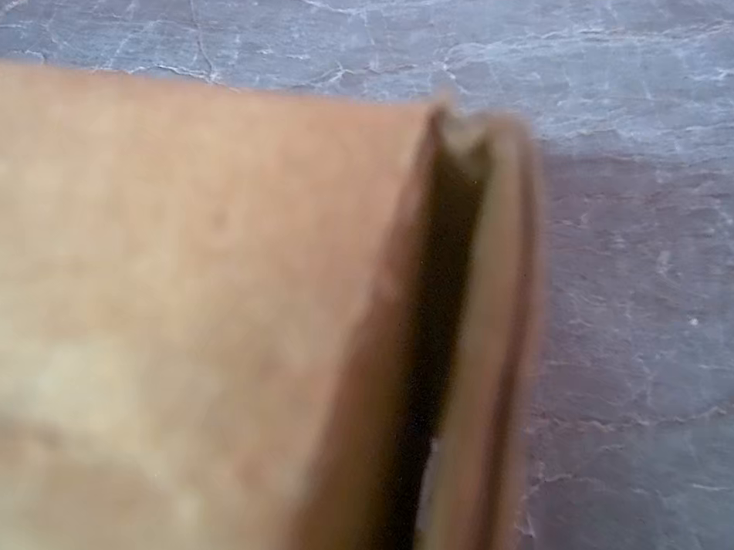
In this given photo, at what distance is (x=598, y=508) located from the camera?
163 mm

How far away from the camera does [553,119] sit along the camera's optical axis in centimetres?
23.9

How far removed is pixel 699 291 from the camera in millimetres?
192

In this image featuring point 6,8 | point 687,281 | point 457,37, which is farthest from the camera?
point 6,8

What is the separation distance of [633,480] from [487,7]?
22.8 cm

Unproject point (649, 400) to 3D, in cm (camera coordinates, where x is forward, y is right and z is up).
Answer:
(17.6, 9.7, -4.0)

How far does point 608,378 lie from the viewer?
18.1 cm

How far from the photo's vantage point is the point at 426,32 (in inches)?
10.88

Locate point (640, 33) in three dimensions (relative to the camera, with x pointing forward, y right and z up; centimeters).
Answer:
(25.6, 13.5, 11.2)

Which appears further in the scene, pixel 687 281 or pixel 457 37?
pixel 457 37

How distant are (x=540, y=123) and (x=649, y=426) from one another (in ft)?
0.434

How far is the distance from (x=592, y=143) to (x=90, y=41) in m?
0.284

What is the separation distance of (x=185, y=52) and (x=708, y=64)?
267mm

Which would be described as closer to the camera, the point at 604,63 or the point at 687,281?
the point at 687,281

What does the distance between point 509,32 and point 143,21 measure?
21.2 centimetres

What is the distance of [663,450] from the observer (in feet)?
0.552

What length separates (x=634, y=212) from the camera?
21.1cm

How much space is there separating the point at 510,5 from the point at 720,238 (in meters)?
0.156

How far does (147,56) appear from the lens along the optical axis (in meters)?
0.297

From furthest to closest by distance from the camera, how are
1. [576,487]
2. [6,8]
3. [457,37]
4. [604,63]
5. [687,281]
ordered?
1. [6,8]
2. [457,37]
3. [604,63]
4. [687,281]
5. [576,487]

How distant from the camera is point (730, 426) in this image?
0.169 metres

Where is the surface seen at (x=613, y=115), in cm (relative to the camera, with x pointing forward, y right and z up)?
(23.6, 11.2, 6.8)
